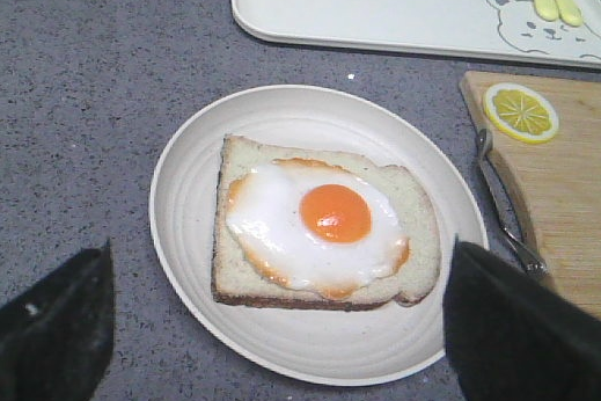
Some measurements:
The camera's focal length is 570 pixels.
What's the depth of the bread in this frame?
About 11.6 inches from the camera.
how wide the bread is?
Best guess: 5.2 inches.
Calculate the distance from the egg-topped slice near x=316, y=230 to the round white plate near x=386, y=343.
Close to 2.7 inches.
